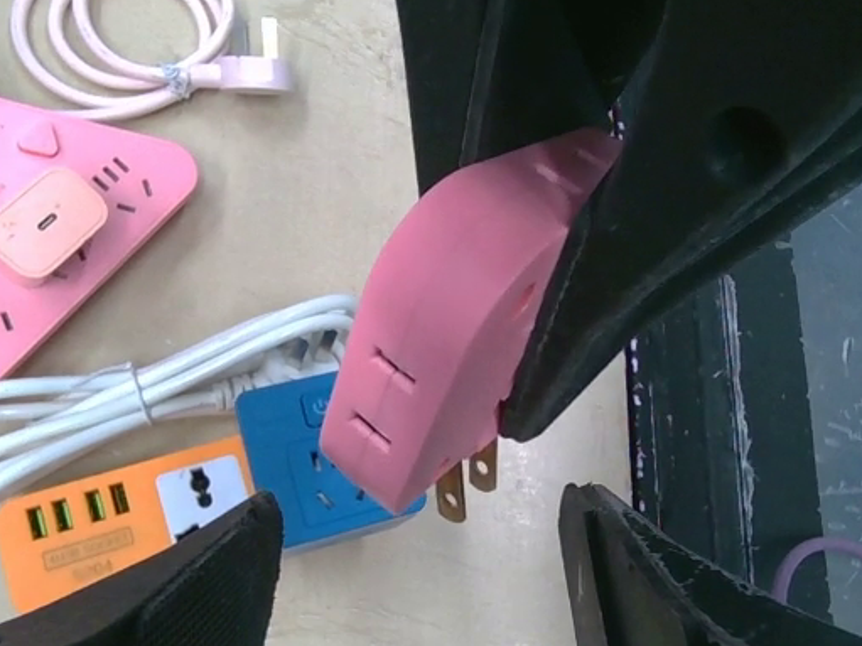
<question>A person faces the camera. To push the orange power strip toward the white plug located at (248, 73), which way should they slide it, their left or right?
Options: left | right</question>
<answer>left</answer>
<question>Seen by the camera, which item is not farther right, the orange power strip or the white plug?
Options: the orange power strip | the white plug</question>
<answer>the orange power strip</answer>
<question>Which way should the gripper move sideways to bump into the blue socket block located at (328, 510), right or left, from the camera's view?
Options: left | right</question>
<answer>left</answer>
<question>Sliding a ruler held flat across the picture from its bottom edge upward, which of the blue socket block located at (328, 510) or the white plug does the ruler reach first?
Options: the blue socket block | the white plug</question>
<answer>the blue socket block</answer>
